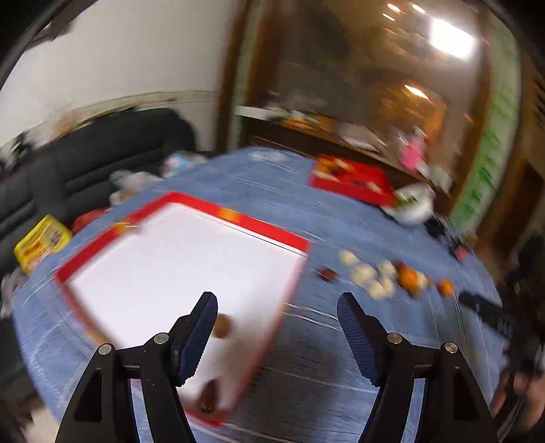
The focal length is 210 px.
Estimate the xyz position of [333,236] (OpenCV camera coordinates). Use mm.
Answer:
(108, -10, 372)

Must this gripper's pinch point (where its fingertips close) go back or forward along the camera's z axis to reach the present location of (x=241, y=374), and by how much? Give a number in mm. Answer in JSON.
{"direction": "forward", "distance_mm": 35}

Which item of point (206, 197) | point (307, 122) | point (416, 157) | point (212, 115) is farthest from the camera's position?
point (212, 115)

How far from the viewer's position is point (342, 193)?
52.2 cm

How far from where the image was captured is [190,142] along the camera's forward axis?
115.9 centimetres

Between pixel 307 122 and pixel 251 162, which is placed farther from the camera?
pixel 307 122

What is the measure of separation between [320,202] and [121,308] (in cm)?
43.5

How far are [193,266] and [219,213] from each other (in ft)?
0.369

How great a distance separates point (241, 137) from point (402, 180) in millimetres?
961

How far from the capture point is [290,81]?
1012 millimetres

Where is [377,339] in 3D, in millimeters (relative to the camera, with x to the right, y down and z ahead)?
(42, 39, 71)

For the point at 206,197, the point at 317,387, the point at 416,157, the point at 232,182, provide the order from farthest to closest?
the point at 416,157 → the point at 232,182 → the point at 206,197 → the point at 317,387

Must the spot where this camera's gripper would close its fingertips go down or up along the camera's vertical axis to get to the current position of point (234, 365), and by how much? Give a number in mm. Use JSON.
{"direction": "down", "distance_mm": 82}

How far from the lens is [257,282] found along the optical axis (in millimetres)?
257

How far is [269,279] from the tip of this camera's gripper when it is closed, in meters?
0.135

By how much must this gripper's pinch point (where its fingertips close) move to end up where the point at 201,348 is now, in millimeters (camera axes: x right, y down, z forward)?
(-32, 13, -50)

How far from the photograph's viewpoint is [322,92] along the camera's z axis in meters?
0.933

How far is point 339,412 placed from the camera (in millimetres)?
145

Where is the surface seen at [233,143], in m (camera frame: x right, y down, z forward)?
(-0.302, -0.722, 1.407)

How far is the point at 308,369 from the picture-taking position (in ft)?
0.598

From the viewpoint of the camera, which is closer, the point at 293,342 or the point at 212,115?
the point at 293,342

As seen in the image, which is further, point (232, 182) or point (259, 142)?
point (259, 142)

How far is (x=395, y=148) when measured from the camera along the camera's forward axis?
2.393ft

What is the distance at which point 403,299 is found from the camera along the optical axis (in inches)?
10.92

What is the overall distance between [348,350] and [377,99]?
109.9 centimetres

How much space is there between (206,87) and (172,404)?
1.766 metres

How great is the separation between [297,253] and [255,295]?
0.343ft
